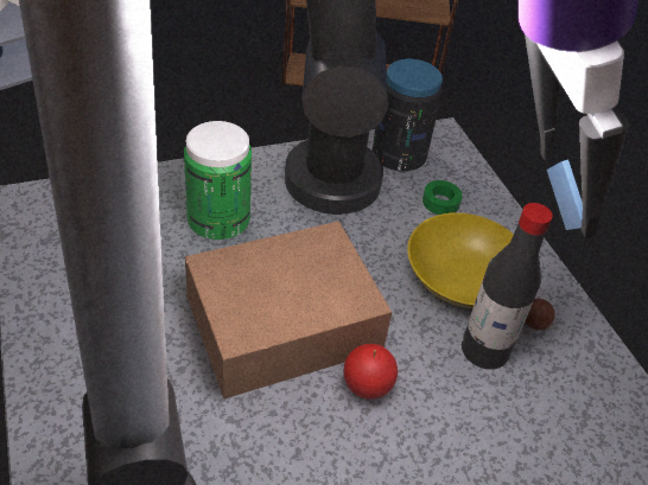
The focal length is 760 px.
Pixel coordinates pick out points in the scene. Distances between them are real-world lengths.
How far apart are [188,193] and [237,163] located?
88 millimetres

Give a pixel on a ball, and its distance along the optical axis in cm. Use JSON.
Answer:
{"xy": [540, 314], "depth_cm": 92.3}

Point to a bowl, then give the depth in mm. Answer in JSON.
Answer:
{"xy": [455, 254], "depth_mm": 1025}

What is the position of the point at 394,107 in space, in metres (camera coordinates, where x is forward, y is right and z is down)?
(1.061, 0.100, -0.192)

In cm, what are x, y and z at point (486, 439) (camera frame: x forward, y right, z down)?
(83.8, 17.8, 21.7)

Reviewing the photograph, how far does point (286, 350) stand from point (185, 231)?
27.4cm

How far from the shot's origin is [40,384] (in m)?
0.84

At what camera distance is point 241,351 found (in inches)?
31.60

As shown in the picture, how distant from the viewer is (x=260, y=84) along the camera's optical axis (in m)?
2.67

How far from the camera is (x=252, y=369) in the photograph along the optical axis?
2.713 feet

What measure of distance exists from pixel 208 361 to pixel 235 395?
5.7 cm

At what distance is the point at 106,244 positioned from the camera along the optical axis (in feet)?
1.43

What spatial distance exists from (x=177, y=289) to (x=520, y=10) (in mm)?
629

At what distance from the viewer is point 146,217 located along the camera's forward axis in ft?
1.44

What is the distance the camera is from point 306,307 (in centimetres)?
85.0

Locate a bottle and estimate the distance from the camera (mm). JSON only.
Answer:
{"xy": [507, 292], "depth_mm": 806}

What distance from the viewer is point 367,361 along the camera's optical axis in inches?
32.69
